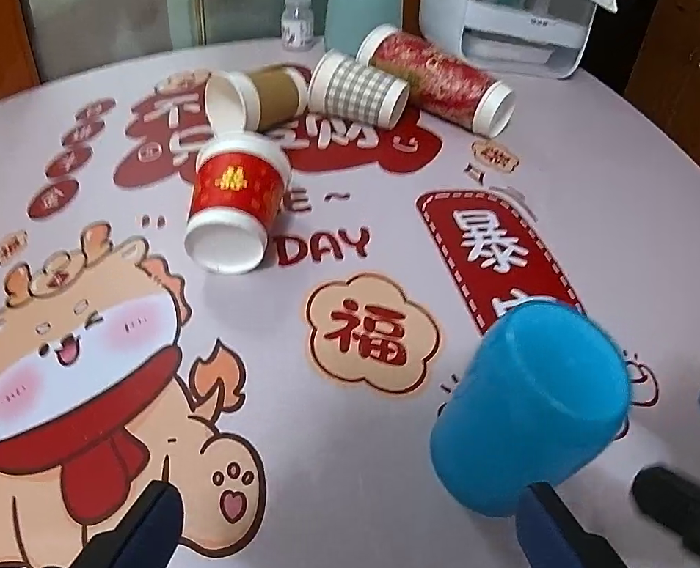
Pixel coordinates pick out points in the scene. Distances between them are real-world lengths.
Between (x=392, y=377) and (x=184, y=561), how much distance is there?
15.5 cm

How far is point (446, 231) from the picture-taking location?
1.160 feet

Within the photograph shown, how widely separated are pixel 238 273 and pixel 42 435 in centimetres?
17.0

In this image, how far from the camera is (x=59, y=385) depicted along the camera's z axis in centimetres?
23.9

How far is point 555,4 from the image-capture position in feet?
1.85

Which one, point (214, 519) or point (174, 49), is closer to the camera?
point (214, 519)

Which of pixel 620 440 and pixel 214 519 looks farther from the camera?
pixel 620 440

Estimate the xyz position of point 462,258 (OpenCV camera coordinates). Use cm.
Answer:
(8.4, -2.1, 33.4)

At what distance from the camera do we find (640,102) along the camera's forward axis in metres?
1.85

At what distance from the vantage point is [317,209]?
360 millimetres

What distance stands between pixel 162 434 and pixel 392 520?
13.4cm

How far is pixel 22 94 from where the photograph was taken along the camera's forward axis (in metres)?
0.59

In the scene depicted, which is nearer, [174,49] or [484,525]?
[484,525]

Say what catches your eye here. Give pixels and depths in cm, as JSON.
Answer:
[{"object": "blue plastic cup", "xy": [530, 408], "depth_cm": 14.7}, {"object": "white appliance", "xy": [508, 1], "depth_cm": 55.5}]

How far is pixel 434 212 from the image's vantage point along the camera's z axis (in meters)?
0.37

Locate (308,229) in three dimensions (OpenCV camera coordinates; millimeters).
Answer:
(-31, -42, 343)

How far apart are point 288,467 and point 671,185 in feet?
1.94

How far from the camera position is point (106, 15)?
1.985 feet
